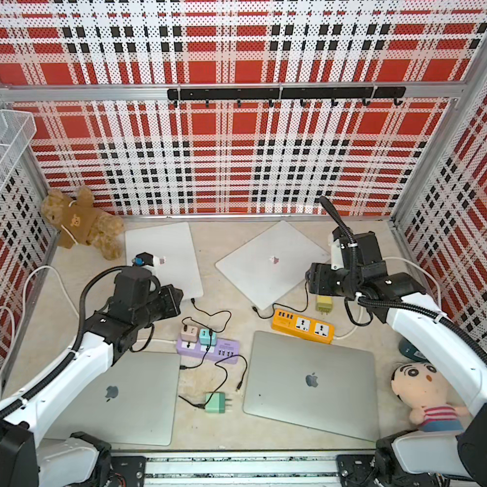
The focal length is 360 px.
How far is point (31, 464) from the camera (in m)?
0.419
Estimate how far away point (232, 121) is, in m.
1.009
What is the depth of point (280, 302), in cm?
102.3
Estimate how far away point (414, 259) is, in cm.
118.1
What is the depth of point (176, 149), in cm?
108.0
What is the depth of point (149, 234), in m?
1.185
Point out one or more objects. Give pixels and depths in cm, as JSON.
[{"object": "green charger adapter", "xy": [218, 402], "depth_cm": 82.8}, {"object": "black charger cable", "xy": [220, 361], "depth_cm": 87.9}, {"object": "purple power strip", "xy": [223, 350], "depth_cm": 90.2}, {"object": "brown teddy bear", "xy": [77, 220], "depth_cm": 111.7}, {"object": "silver apple laptop", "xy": [314, 384], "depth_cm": 86.2}]
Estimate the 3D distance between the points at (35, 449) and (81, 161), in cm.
87.2
